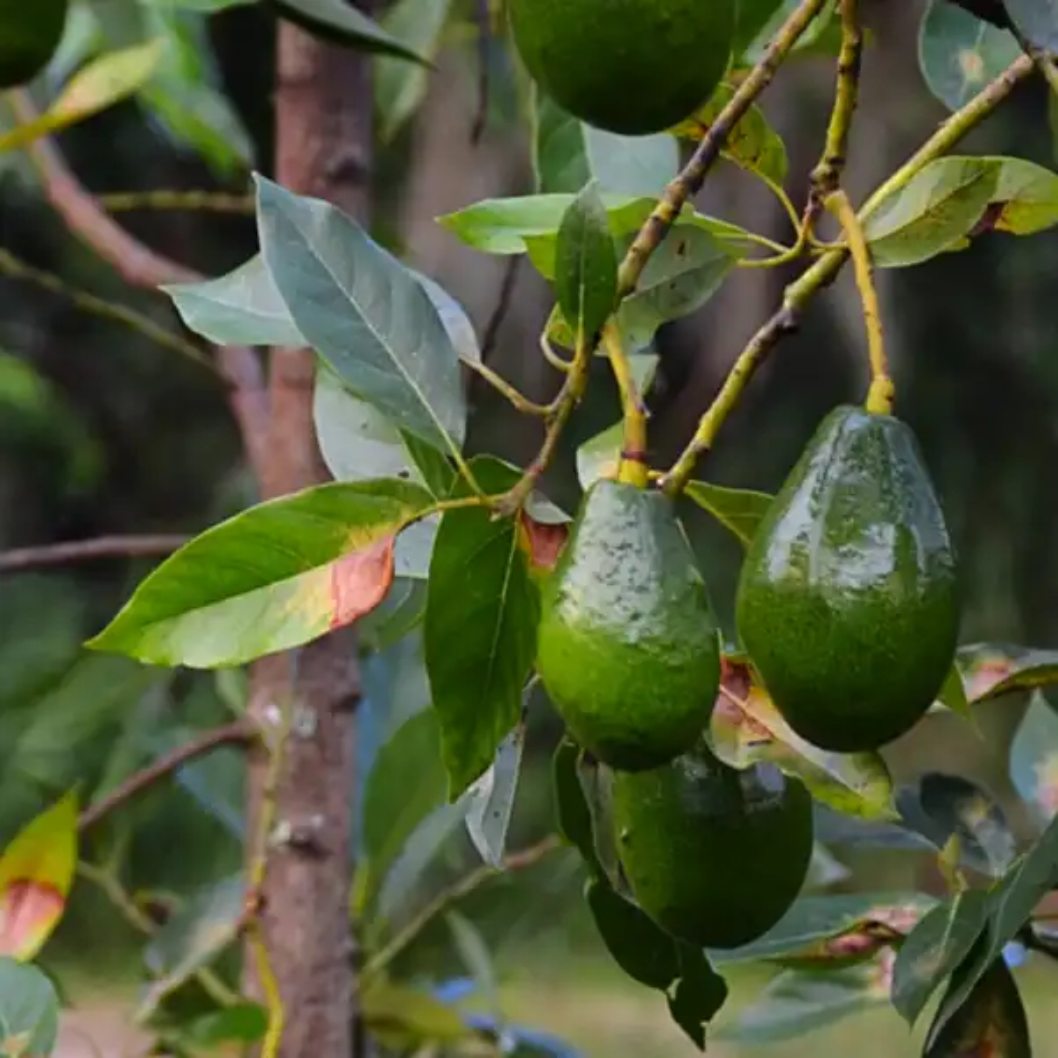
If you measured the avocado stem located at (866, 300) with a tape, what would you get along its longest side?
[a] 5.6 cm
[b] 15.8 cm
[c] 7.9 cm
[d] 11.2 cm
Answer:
[c] 7.9 cm
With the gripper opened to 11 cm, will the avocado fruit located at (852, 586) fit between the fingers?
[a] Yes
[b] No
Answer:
[a] Yes
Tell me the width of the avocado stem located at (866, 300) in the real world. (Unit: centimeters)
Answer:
0.6 cm
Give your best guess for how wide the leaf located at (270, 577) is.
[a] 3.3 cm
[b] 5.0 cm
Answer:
[b] 5.0 cm
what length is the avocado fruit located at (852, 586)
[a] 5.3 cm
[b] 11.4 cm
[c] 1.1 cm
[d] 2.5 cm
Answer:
[b] 11.4 cm
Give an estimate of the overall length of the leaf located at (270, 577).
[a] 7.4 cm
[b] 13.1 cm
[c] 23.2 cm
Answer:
[b] 13.1 cm
